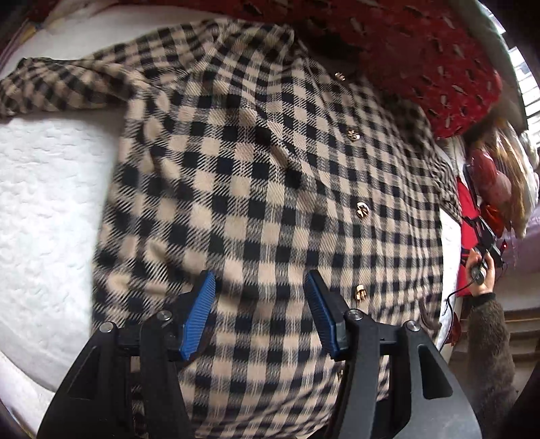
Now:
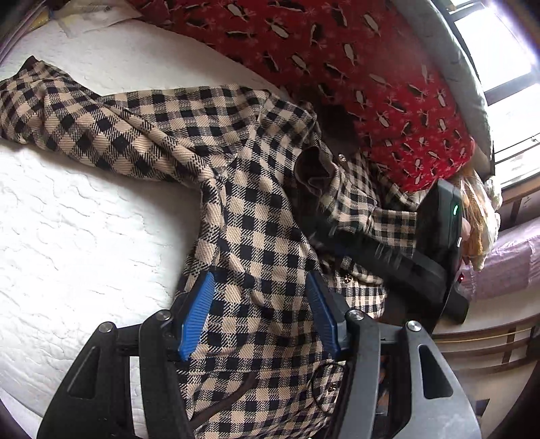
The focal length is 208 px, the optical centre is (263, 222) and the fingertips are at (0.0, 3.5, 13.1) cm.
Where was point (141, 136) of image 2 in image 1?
[89, 71]
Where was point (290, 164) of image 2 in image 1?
[266, 76]
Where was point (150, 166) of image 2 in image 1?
[92, 90]
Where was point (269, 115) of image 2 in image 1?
[232, 35]
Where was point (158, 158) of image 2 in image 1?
[98, 81]
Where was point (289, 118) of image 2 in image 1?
[255, 33]
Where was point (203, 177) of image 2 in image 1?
[129, 77]
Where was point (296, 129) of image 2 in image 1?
[267, 43]
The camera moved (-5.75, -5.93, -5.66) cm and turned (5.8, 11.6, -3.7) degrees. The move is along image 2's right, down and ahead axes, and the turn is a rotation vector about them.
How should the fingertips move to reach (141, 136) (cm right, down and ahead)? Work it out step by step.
In image 1: (89, 71)
Lens distortion: too large to triangulate
Depth by eye: about 12.6 cm
Right of the camera: about -9.1 cm
Down from the camera: about -6.4 cm
Offset = (right, down, depth) - fingertips = (-9.1, -6.4, 12.6) - (0.0, 3.5, 13.1) = (-9.1, -9.9, -0.5) cm
Between the fingers? no
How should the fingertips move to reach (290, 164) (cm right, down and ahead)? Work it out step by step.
In image 1: (266, 76)
Lens distortion: too large to triangulate
Depth by eye: about 24.1 cm
Right of the camera: about 3.2 cm
Down from the camera: about -6.9 cm
Offset = (right, down, depth) - fingertips = (3.2, -6.9, 24.1) - (0.0, 3.5, 13.1) = (3.2, -10.4, 11.0) cm
Between the fingers? no
